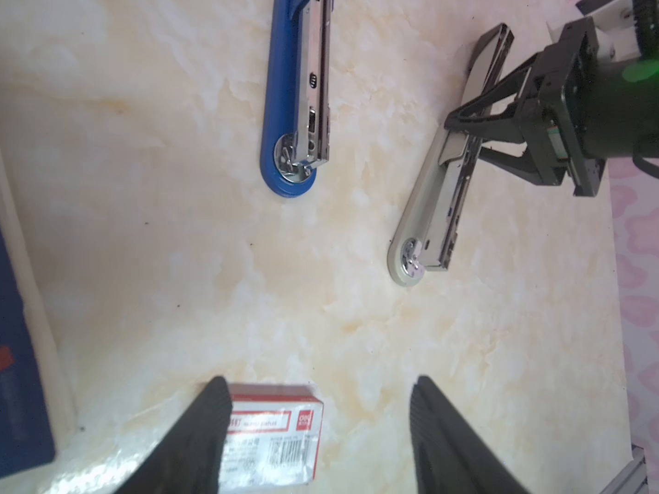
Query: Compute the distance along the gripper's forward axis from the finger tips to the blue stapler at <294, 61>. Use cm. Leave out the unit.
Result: 15.3
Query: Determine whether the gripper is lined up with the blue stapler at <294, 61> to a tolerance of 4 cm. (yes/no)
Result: No.
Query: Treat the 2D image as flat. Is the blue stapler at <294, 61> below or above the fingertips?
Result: Above.
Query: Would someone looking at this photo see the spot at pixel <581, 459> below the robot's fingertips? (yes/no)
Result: Yes.
